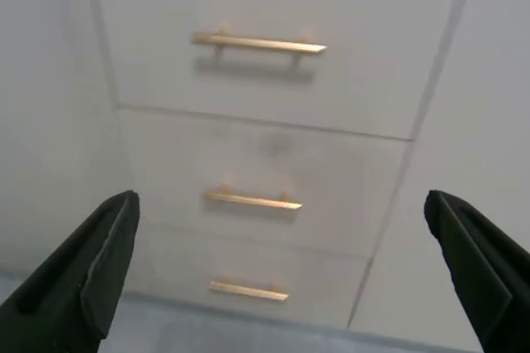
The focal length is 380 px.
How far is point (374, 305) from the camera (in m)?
0.693
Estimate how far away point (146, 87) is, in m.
0.484
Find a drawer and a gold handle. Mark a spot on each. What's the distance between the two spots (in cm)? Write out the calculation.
Drawer: pixel (349, 89), depth ≈ 44.6 cm
Gold handle: pixel (220, 40), depth ≈ 42.0 cm
Difference across the image ≈ 15.6 cm
Depth difference = 44.6 - 42.0 = 2.6 cm
Total distance = sqrt(difference across the image^2 + depth difference^2) = sqrt(15.6^2 + 2.6^2) = 15.8 cm
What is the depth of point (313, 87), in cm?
45.0
